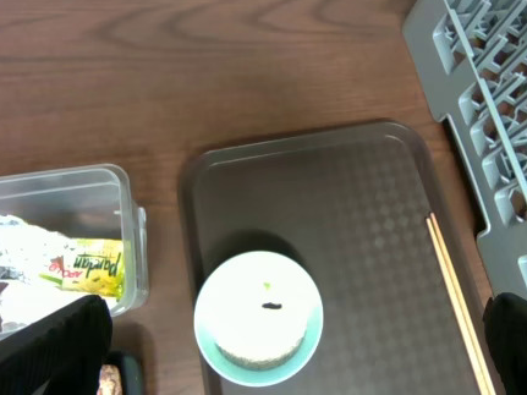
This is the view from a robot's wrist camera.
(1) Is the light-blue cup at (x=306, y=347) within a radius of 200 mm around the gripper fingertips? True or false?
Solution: false
